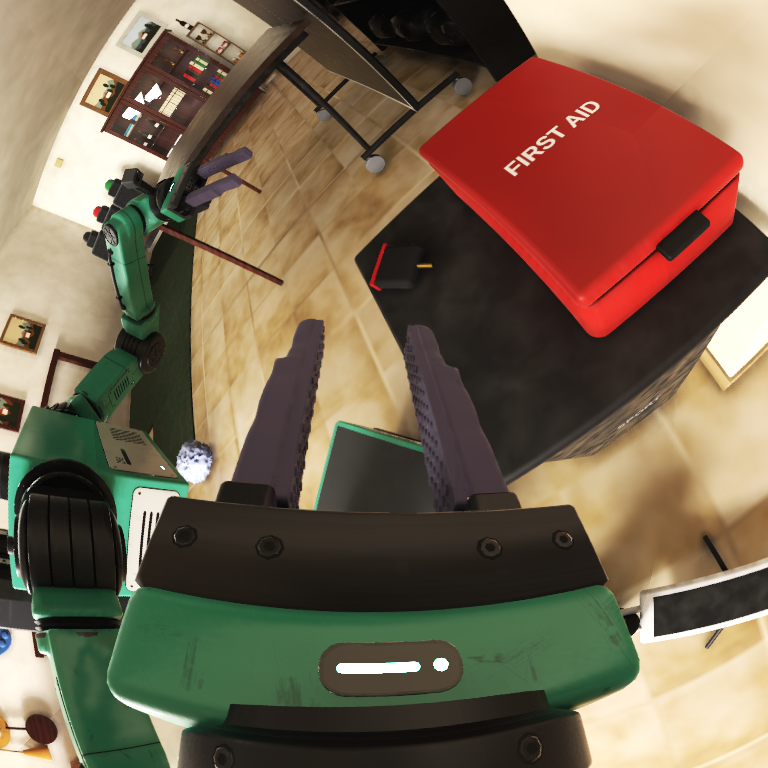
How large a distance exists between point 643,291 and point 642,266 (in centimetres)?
3.8

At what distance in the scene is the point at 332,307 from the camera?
4.845ft

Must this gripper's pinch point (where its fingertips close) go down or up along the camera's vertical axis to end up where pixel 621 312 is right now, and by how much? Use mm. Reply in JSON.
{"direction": "up", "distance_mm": 37}

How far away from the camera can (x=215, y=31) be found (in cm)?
303.5

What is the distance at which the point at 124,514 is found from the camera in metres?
0.312

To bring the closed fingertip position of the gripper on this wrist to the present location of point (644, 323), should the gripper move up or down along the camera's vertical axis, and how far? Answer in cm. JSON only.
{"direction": "up", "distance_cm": 3.2}

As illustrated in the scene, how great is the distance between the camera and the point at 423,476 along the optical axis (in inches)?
29.46

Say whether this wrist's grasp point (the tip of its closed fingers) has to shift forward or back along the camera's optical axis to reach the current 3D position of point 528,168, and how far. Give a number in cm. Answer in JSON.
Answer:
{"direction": "forward", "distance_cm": 9.9}

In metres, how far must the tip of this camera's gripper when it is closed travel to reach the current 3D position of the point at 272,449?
0.089

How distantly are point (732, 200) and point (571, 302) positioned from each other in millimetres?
183

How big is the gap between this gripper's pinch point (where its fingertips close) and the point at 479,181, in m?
0.232

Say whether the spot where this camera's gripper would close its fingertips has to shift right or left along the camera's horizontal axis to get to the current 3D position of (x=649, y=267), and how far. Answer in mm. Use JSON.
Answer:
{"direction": "right", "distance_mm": 205}

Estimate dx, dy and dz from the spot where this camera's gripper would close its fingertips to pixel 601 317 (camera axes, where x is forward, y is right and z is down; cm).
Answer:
(8.2, 17.6, -3.1)

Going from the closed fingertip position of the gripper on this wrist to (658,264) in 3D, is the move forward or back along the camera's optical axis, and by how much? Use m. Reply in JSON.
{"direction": "forward", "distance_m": 0.050}

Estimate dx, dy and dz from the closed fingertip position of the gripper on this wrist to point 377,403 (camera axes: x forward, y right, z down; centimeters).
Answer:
(103.4, -1.2, 8.4)

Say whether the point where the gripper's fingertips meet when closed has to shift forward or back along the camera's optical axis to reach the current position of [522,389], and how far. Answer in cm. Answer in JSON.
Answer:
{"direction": "forward", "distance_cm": 15.9}

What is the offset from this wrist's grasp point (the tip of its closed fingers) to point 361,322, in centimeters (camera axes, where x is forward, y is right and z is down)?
(117.6, -7.4, -20.5)

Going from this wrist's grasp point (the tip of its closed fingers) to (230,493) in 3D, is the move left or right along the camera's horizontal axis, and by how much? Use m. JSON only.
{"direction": "left", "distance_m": 0.024}

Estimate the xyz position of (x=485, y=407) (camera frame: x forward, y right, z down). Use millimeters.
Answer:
(346, 97, 23)
